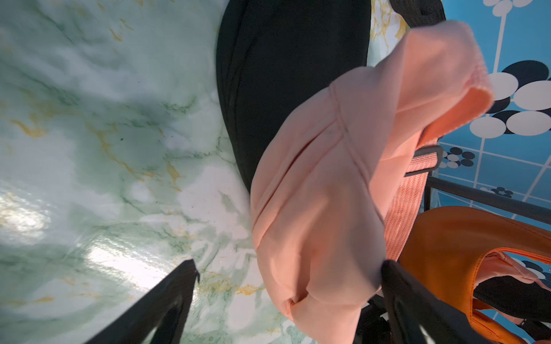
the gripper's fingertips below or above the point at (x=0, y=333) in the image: above
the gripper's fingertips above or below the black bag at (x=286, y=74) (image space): below
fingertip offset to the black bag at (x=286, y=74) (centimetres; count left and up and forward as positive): -0.2, 7.6, 10.7
